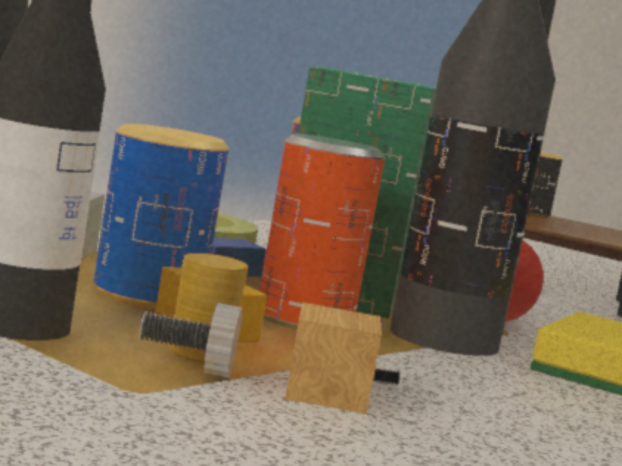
Along the camera's viewing axis, the can at (320, 226) is 76.4 cm out.
Judging by eye, the block at (333, 359) is 61.9 cm from the camera.
Relative to the camera, the spot at (221, 310) sits at a depth of 63.2 cm.
The straight-line distance between the spot at (513, 199) and the sponge at (599, 353) is 11.1 cm.
Between the sponge at (599, 353) and the bolt at (199, 336), the one lying at greater depth is the sponge.
In the comparison between the spot at (105, 303) and the spot at (95, 202), the closer to the camera is the spot at (105, 303).
